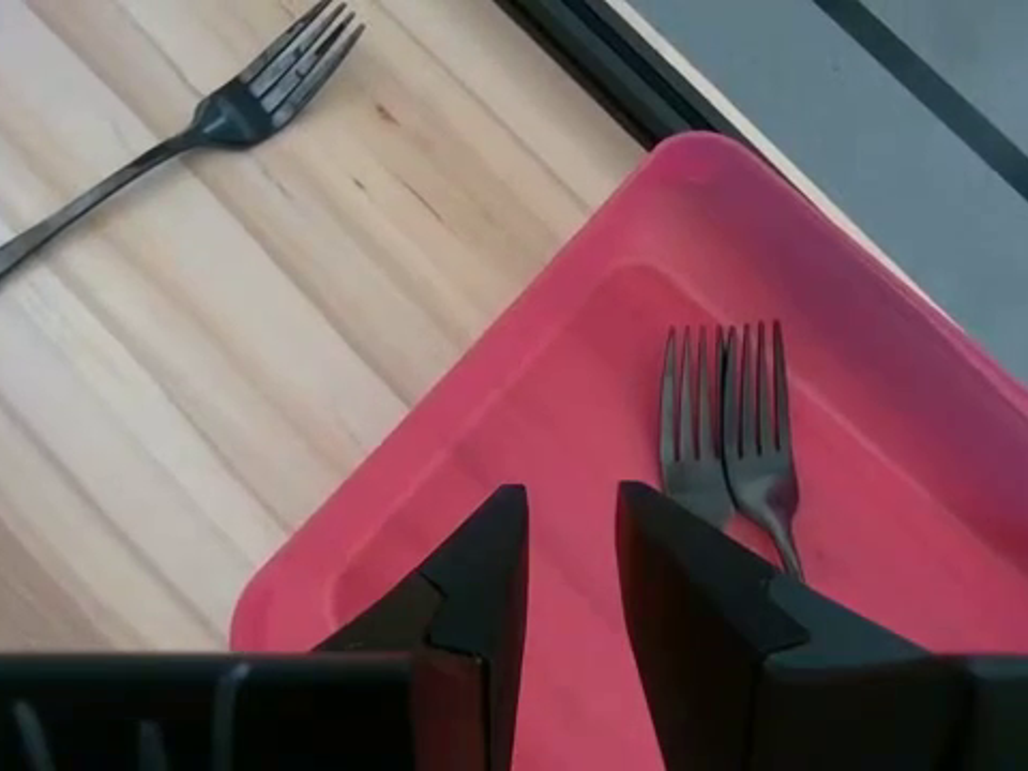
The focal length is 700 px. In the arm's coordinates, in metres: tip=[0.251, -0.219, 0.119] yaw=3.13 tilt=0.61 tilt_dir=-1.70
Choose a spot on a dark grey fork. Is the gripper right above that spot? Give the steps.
Dark grey fork: at (759, 448)
Where the gripper would land: (513, 539)
Error right in the picture ≈ 0.083 m
Error up in the picture ≈ 0.031 m
Picture right, in the arm's axes = (cos(yaw), sin(yaw)) = (cos(3.13), sin(3.13)) = (-1.000, 0.012)
Picture up, in the arm's axes = (-sin(yaw), cos(yaw)) = (-0.012, -1.000)
Move = error right × picture right + error up × picture up = 0.083 × (-1.000, 0.012) + 0.031 × (-0.012, -1.000) = (-0.083, -0.030) m
New position = tip + move = (0.251, -0.219) + (-0.083, -0.030) = (0.168, -0.249) m
Length of the move = √((-0.083)² + (-0.030)²) = 0.088 m
Lined up (within 0.02 m)? 0.088 ≥ 0.02, so no
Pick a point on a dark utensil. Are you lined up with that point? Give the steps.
Dark utensil: at (692, 463)
Where the gripper would land: (513, 539)
Error right in the picture ≈ 0.060 m
Error up in the picture ≈ 0.026 m
Picture right, in the arm's axes = (cos(yaw), sin(yaw)) = (cos(3.13), sin(3.13)) = (-1.000, 0.012)
Picture up, in the arm's axes = (-sin(yaw), cos(yaw)) = (-0.012, -1.000)
Move = error right × picture right + error up × picture up = 0.060 × (-1.000, 0.012) + 0.026 × (-0.012, -1.000) = (-0.060, -0.025) m
New position = tip + move = (0.251, -0.219) + (-0.060, -0.025) = (0.191, -0.244) m
Length of the move = √((-0.060)² + (-0.025)²) = 0.065 m
Lined up (within 0.02 m)? 0.065 ≥ 0.02, so no
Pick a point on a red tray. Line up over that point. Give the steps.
Red tray: at (981, 534)
Where the gripper would land: (513, 539)
Error right in the picture ≈ 0.164 m
Error up in the picture ≈ 0.003 m
Picture right, in the arm's axes = (cos(yaw), sin(yaw)) = (cos(3.13), sin(3.13)) = (-1.000, 0.012)
Picture up, in the arm's axes = (-sin(yaw), cos(yaw)) = (-0.012, -1.000)
Move = error right × picture right + error up × picture up = 0.164 × (-1.000, 0.012) + 0.003 × (-0.012, -1.000) = (-0.164, -0.001) m
New position = tip + move = (0.251, -0.219) + (-0.164, -0.001) = (0.087, -0.220) m
Length of the move = √((-0.164)² + (-0.001)²) = 0.164 m
Lined up before moving (within 0.02 m)? 0.164 ≥ 0.02, so no
